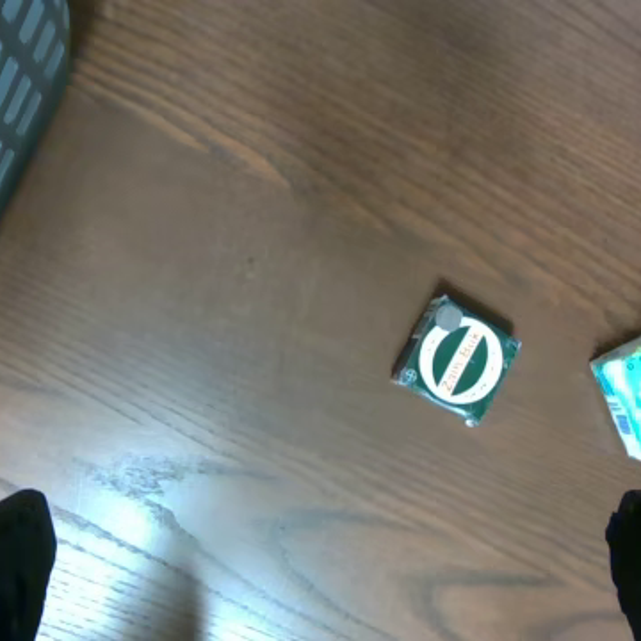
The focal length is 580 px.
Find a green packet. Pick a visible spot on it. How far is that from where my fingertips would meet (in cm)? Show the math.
Where the fingertips would meet: pixel (321, 526), depth ~ 9.5 cm
Green packet: pixel (458, 355), depth ~ 37.7 cm
Ahead = object depth - fingertip depth = 37.7 - 9.5 = 28.2 cm
Right of the fingertips ~ 8.6 cm
Down from the fingertips ~ -1.2 cm
Distance = sqrt(ahead**2 + right**2 + down**2) = sqrt(28.2**2 + 8.6**2 + (-1.2)**2) = 29.5 cm
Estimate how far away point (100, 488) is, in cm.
37.4
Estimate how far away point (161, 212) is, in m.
0.38
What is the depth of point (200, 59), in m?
0.38
